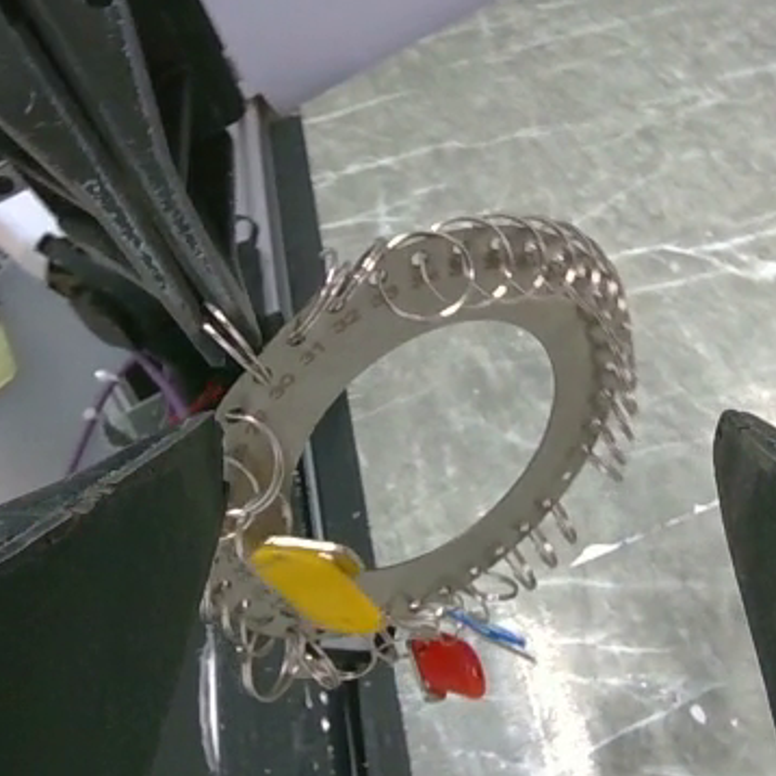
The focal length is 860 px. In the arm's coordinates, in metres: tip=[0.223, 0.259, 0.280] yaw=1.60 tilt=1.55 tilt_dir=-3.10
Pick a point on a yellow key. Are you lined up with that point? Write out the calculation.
Yellow key: at (311, 573)
Spot straight below the gripper: (733, 758)
Gap right in the image ~ -0.066 m
Gap up in the image ~ 0.004 m
Image right, in the arm's axes = (cos(yaw), sin(yaw)) = (cos(1.60), sin(1.60)) = (-0.029, 1.000)
Image up, in the arm's axes = (-sin(yaw), cos(yaw)) = (-1.000, -0.029)
Move = gap right * image right + gap up * image up = -0.066 * (-0.029, 1.000) + 0.004 * (-1.000, -0.029) = (-0.002, -0.066) m
New position = tip + move = (0.223, 0.259) + (-0.002, -0.066) = (0.221, 0.193) m
Distance to move = sqrt((-0.002)**2 + (-0.066)**2) = 0.066 m
Lined up (within 0.02 m)? 0.066 >= 0.02, so no
